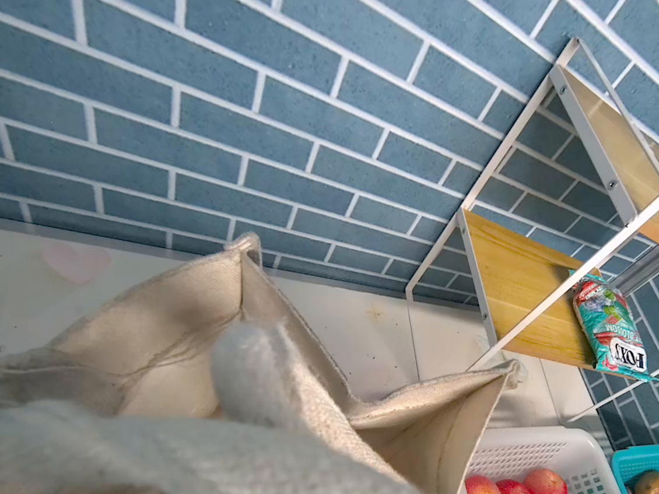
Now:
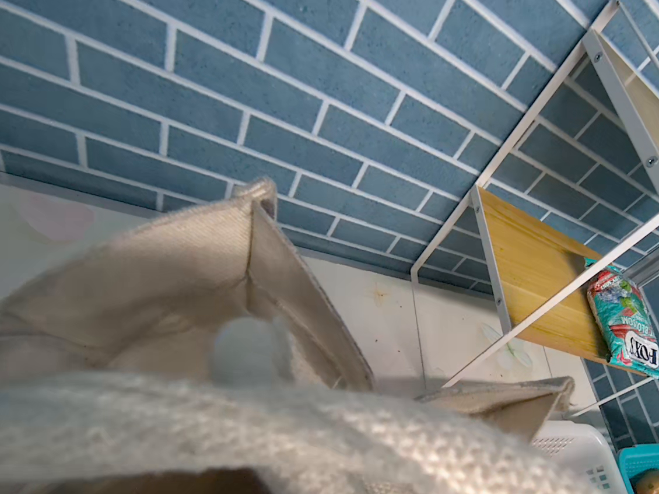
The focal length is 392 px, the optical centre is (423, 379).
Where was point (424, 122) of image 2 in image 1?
[408, 154]
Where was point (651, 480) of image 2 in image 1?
[648, 481]
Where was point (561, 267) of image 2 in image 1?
[547, 279]
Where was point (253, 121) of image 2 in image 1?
[252, 164]
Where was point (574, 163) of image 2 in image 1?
[554, 181]
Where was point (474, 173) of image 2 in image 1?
[459, 197]
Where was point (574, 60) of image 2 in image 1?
[544, 92]
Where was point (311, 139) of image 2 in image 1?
[304, 176]
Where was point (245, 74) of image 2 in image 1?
[242, 124]
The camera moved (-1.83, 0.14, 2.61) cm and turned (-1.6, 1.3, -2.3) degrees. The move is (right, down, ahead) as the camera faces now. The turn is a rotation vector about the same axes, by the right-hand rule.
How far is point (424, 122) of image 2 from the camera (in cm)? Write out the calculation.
Match in image 1: (408, 154)
Lens distortion: small, but non-square pixels can throw off triangulation
Depth by eye ≈ 41.7 cm
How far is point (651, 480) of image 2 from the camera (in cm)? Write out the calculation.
Match in image 1: (648, 481)
Lens distortion: small, but non-square pixels can throw off triangulation
Depth by eye ≈ 65.5 cm
